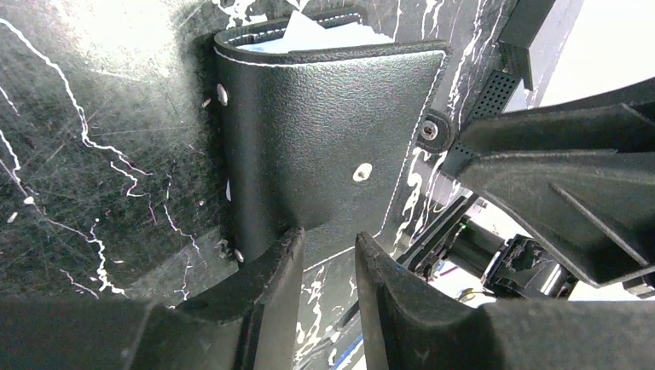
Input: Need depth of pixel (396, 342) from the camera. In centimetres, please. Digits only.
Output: 6.1
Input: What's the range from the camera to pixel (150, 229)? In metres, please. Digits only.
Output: 0.126
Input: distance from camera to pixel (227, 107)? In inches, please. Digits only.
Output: 4.6
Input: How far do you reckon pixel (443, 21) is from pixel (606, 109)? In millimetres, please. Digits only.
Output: 102
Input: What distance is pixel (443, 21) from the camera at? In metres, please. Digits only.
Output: 0.214
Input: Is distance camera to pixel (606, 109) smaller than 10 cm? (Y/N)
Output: N
